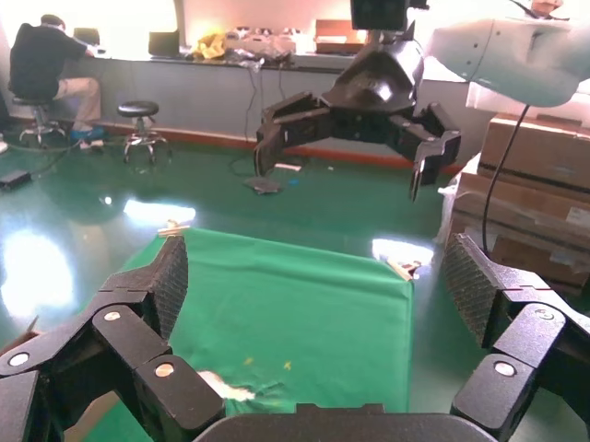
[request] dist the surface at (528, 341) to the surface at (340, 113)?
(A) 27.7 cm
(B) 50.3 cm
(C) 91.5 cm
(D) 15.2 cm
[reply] A
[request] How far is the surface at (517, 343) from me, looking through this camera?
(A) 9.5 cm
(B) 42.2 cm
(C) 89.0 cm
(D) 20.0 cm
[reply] A
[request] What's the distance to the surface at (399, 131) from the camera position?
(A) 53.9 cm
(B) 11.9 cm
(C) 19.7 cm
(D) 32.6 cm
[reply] D
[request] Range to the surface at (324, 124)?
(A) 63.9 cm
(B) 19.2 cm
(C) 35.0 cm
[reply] C
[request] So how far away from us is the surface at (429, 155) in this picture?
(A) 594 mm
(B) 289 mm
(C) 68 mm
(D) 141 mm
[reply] B
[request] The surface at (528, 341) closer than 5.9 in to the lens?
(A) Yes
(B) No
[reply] A
